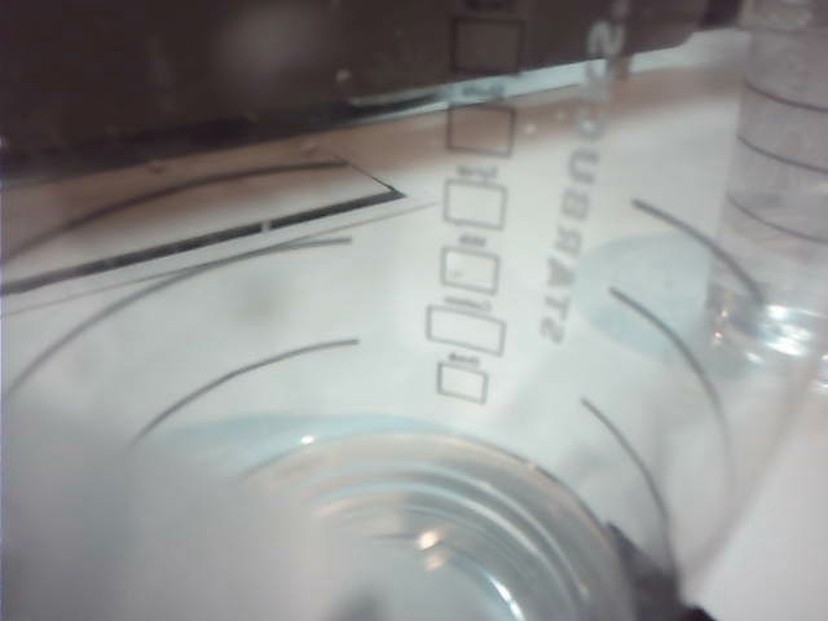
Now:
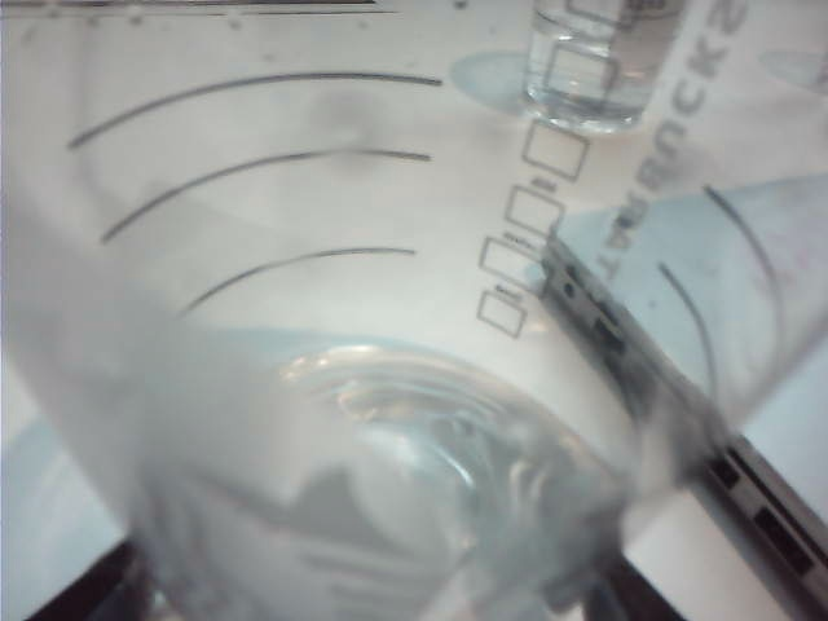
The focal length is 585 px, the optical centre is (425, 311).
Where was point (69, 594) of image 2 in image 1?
on the gripper
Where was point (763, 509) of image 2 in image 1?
out of view
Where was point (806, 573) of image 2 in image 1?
out of view
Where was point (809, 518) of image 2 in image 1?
out of view
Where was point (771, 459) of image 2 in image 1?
out of view
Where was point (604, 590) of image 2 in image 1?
on the gripper
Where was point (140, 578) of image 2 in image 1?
on the gripper
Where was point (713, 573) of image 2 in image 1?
out of view
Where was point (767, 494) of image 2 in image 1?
out of view
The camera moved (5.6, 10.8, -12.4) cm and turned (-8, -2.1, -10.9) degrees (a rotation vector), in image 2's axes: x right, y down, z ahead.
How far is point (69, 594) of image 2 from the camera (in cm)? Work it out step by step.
In image 1: it moves with the camera, so can't triangulate
Estimated depth ~ 7.9 cm
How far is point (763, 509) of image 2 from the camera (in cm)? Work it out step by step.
In image 1: out of view, so can't triangulate
Estimated depth ~ 12.6 cm
